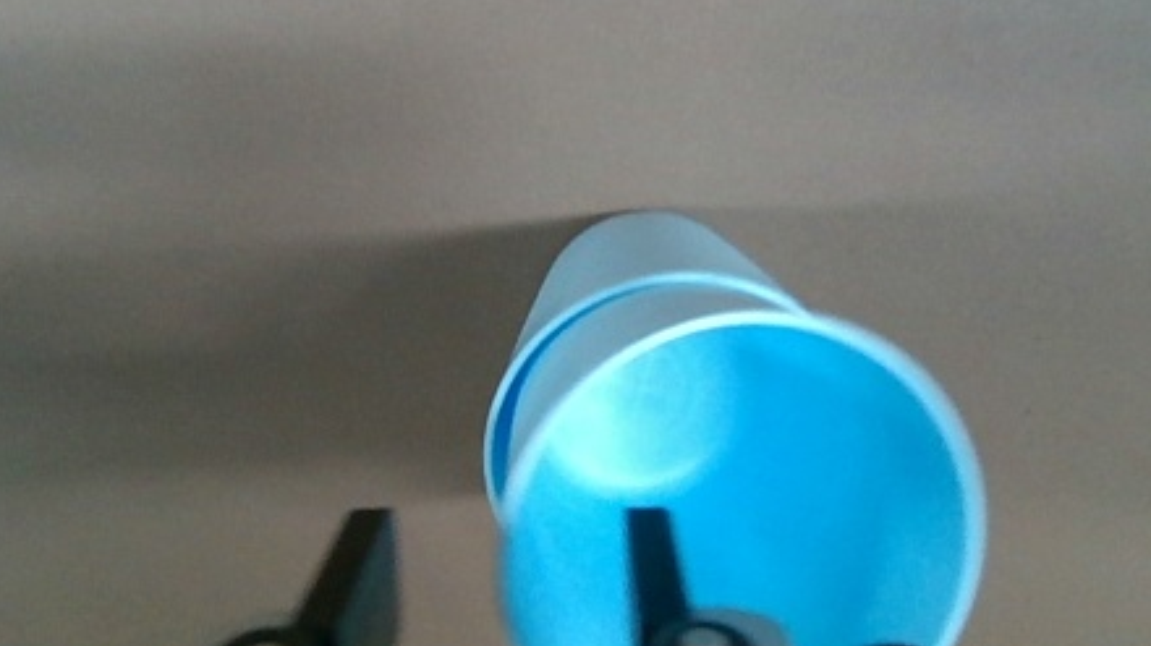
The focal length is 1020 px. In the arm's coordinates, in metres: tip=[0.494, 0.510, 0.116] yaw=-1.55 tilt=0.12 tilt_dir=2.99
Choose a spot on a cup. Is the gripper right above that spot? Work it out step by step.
Cup: at (670, 380)
Spot straight below the gripper: (510, 555)
Gap right in the picture ≈ 0.033 m
Gap up in the picture ≈ -0.011 m (measured in the arm's xy plane; from this camera angle, the point appears above the landing spot)
Picture right, in the arm's axes = (cos(yaw), sin(yaw)) = (cos(-1.55), sin(-1.55)) = (0.021, -1.000)
Picture up, in the arm's axes = (-sin(yaw), cos(yaw)) = (1.000, 0.021)
Move = gap right × picture right + gap up × picture up = 0.033 × (0.021, -1.000) + (-0.011) × (1.000, 0.021) = (-0.010, -0.033) m
New position = tip + move = (0.494, 0.510) + (-0.010, -0.033) = (0.484, 0.477) m
Distance to move = √((-0.010)² + (-0.033)²) = 0.034 m
Lined up (within 0.02 m)? 0.034 ≥ 0.02, so no
